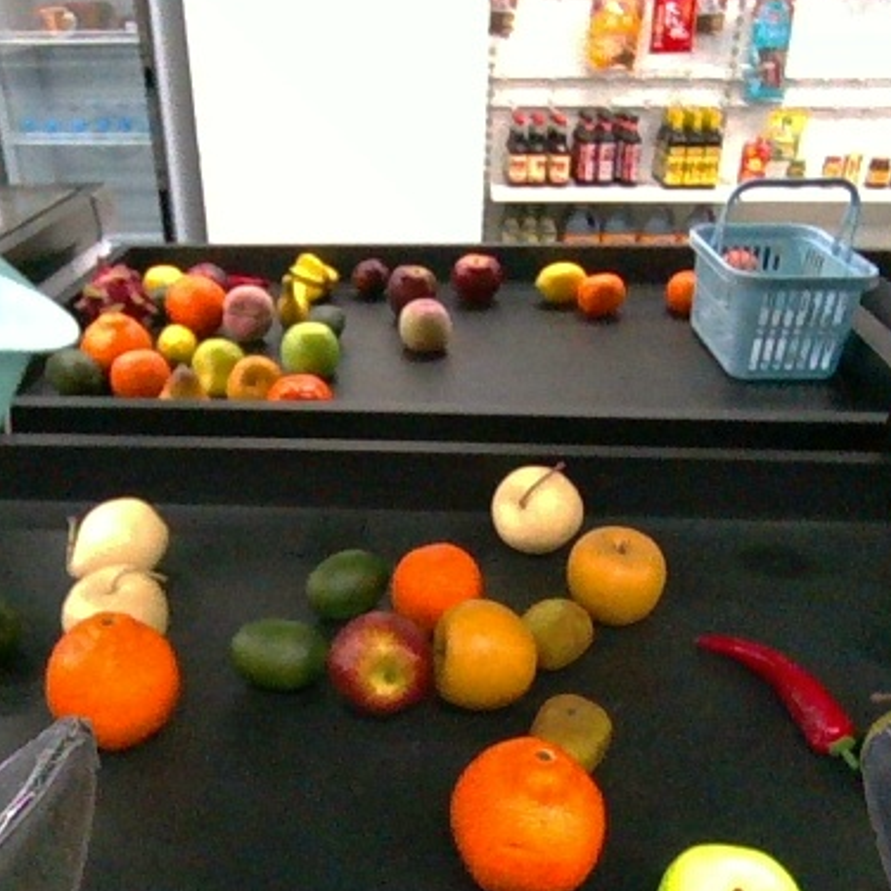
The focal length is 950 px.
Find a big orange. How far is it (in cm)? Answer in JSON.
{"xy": [524, 821], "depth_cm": 55.6}
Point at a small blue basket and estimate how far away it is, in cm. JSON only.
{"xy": [780, 299], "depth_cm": 136.9}
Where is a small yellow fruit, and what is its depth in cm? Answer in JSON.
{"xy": [560, 631], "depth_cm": 78.7}
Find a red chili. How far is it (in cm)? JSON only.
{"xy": [785, 690], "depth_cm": 74.1}
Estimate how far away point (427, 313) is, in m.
1.546
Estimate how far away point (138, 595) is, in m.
0.787
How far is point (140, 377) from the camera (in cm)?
131.3
